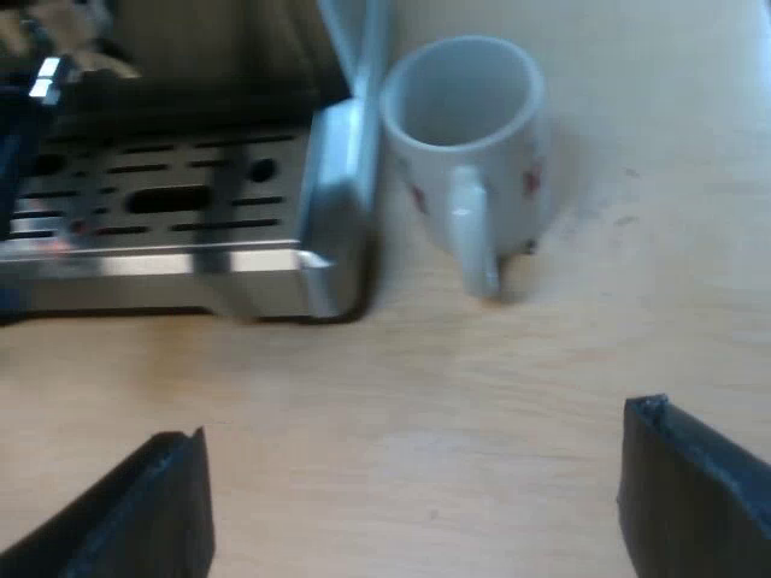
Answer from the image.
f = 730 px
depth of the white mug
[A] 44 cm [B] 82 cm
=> [A] 44 cm
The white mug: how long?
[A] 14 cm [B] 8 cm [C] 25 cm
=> [A] 14 cm
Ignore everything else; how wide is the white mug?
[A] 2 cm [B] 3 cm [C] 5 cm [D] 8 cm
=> [D] 8 cm
